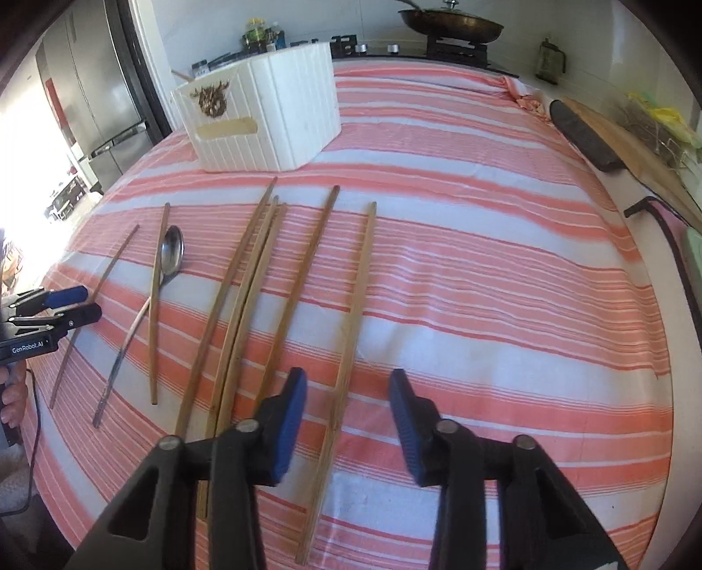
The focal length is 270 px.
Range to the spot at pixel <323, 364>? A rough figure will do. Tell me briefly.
Looking through the camera, the spot at pixel <323, 364> is about 14 centimeters away.
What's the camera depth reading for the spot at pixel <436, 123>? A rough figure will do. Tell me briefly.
In this image, the depth of the spot at pixel <436, 123> is roughly 28 centimeters.
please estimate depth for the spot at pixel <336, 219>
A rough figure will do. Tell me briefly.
The camera is separated from the spot at pixel <336, 219> by 19 centimeters.
